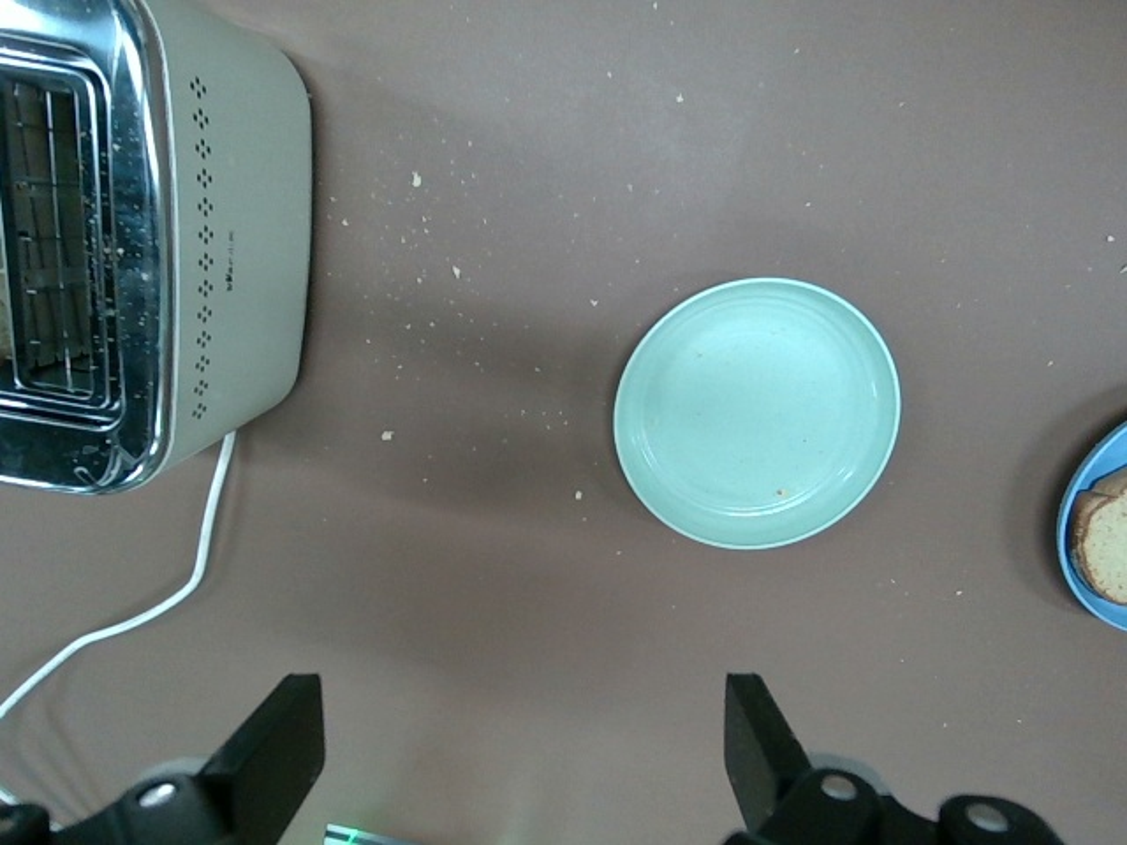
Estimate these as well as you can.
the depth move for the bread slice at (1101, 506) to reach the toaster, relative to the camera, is closer
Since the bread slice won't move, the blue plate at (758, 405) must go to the right in the image to meet it.
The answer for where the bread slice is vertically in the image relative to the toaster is down.
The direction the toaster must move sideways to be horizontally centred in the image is right.
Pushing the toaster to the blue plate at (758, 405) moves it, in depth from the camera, farther
